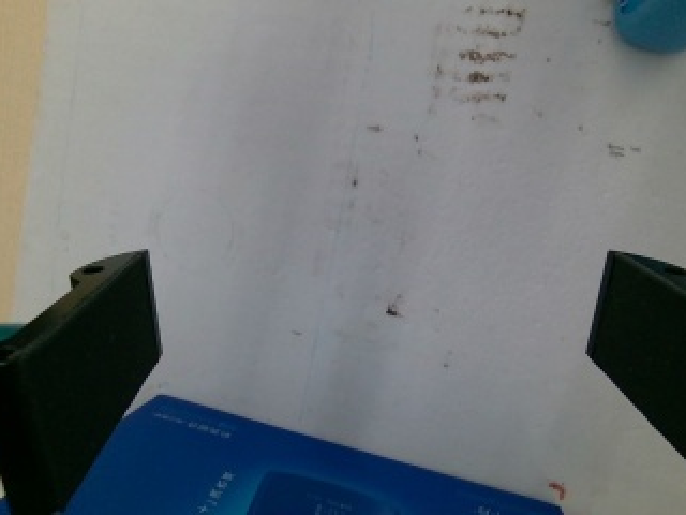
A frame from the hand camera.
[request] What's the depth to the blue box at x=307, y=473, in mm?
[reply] 239 millimetres
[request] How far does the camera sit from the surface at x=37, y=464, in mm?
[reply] 62 millimetres
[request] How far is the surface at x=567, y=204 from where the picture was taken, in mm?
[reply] 248 millimetres
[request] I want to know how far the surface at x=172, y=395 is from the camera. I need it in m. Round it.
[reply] 0.29 metres
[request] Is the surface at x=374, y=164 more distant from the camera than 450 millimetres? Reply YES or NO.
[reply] NO
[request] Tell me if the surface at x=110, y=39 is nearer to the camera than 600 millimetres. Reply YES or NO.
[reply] YES
